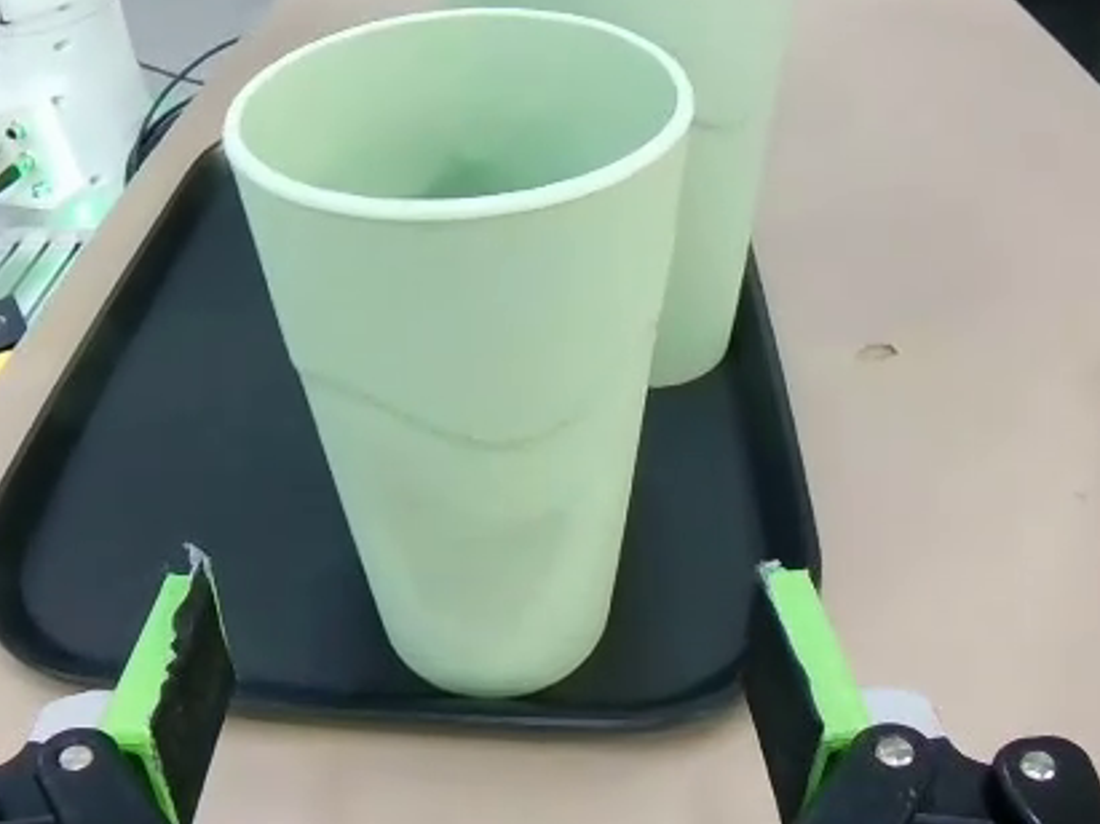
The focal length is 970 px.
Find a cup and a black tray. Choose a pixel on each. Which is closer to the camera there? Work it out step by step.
Cup: pixel (456, 111), depth ≈ 21.7 cm
Black tray: pixel (172, 440), depth ≈ 33.1 cm
Comparison: 21.7 < 33.1
Answer: cup
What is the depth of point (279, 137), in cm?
19.1
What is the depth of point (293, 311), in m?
0.175
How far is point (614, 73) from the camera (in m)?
0.197
